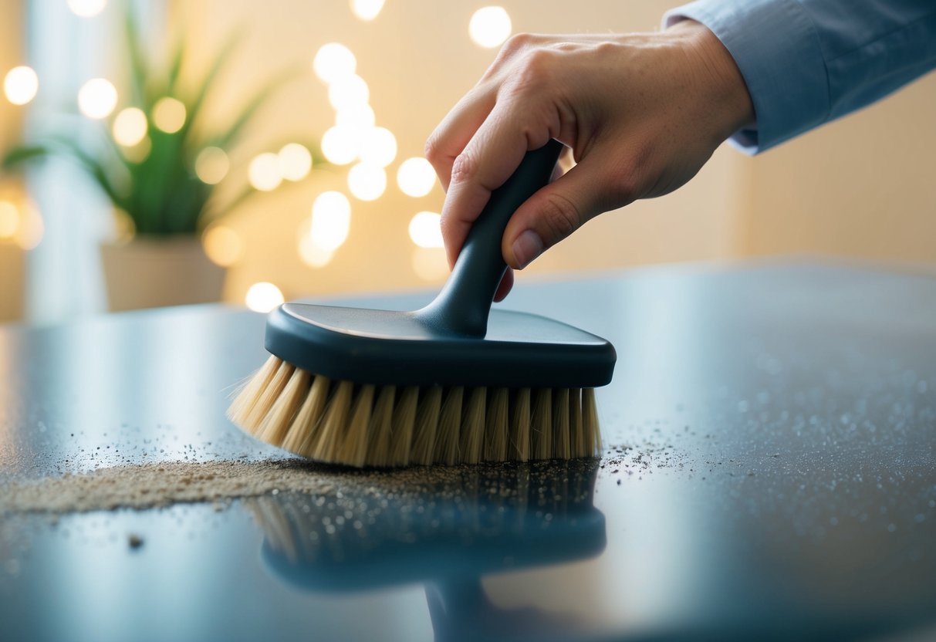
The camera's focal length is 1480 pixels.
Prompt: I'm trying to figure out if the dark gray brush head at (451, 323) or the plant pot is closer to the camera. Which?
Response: The dark gray brush head is in front.

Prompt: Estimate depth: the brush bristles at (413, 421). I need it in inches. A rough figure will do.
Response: Approximately 21 inches.

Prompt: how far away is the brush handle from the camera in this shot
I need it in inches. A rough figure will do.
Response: 22 inches, roughly.

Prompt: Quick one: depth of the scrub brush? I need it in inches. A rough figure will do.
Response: It's roughly 21 inches from the lens.

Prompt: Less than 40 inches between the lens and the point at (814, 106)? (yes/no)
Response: yes

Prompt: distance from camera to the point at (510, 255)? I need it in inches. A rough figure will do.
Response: That's 22 inches.

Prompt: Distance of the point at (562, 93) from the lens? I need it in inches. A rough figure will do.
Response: Maybe 21 inches.

